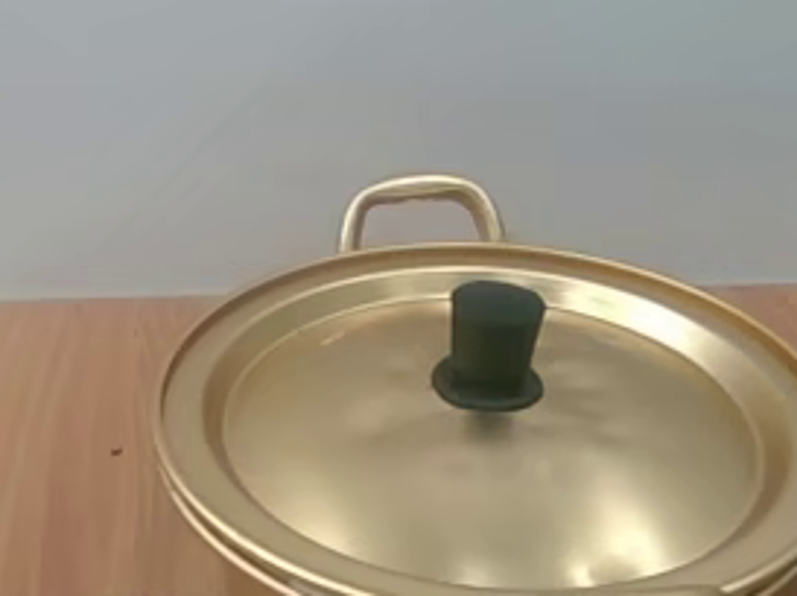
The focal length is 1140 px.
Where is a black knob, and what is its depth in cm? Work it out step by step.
Position in the image: (486, 343)
Endpoints: (486, 411), (491, 282)
Size in the image = √((491 − 486)² + (411 − 282)²) = 129 px
Physical size ≈ 3.1 cm
Depth = focal length × physical size / size in the image = 1140 × 3.1 / 129 = 27.4 cm
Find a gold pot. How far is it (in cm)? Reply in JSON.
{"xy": [509, 544], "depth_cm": 24.5}
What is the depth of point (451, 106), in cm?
45.5
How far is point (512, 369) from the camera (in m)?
0.273
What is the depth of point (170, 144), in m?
0.459
